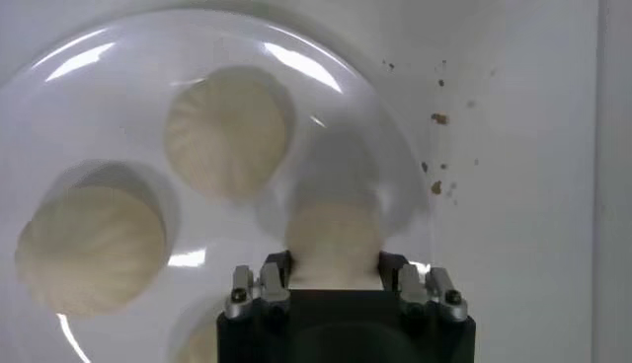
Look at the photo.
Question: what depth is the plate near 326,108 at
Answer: ~23.3 centimeters

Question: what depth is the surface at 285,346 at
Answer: ~12.6 centimeters

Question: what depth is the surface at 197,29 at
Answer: ~20.7 centimeters

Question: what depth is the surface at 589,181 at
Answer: ~28.1 centimeters

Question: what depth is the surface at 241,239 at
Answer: ~23.5 centimeters

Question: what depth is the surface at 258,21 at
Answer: ~20.9 centimeters

